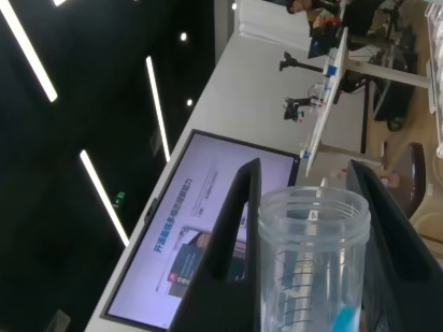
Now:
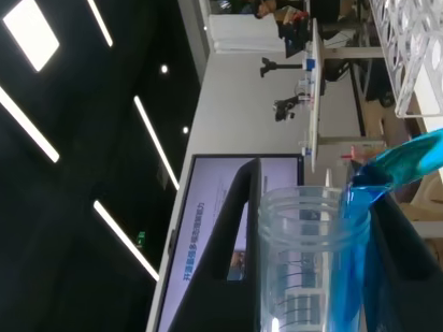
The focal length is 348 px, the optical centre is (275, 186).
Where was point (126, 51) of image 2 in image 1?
[150, 8]
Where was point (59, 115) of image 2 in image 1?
[67, 56]
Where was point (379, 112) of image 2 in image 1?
[383, 134]
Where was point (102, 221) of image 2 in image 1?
[84, 173]
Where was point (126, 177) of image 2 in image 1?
[119, 135]
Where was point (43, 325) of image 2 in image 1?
[0, 261]
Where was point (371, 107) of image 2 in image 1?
[377, 127]
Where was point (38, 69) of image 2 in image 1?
[57, 3]
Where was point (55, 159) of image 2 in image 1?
[52, 98]
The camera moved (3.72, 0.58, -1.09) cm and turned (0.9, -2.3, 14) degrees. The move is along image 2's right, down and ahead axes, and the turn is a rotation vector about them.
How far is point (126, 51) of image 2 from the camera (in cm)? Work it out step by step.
Same point in image 1: (150, 8)
Lens distortion: small
Without the rotation = (150, 8) rotated by (-0.9, 2.3, -14) degrees = (129, 50)
Shift in x = 129 - 126 = 3 px, too small to triangulate
Estimated depth ≈ 448.3 cm
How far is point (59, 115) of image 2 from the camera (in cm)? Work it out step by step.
Same point in image 1: (67, 56)
Lens distortion: small
Without the rotation = (67, 56) rotated by (-0.9, 2.3, -14) degrees = (63, 116)
Shift in x = 63 - 59 = 4 px, too small to triangulate
Estimated depth ≈ 352.4 cm
